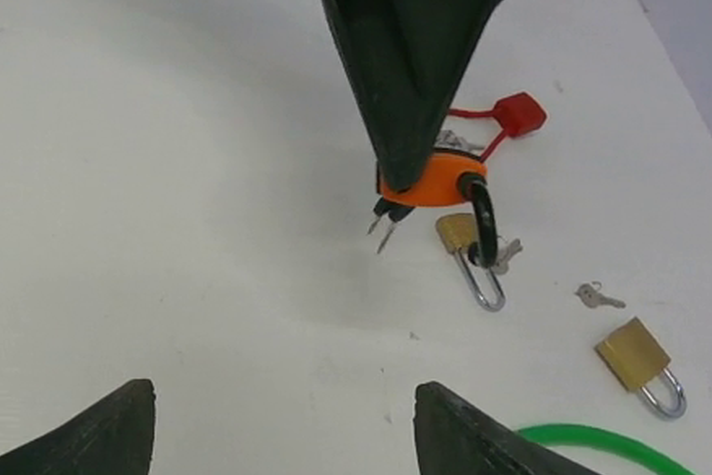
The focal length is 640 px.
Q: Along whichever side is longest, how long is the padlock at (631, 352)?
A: approx. 74 mm
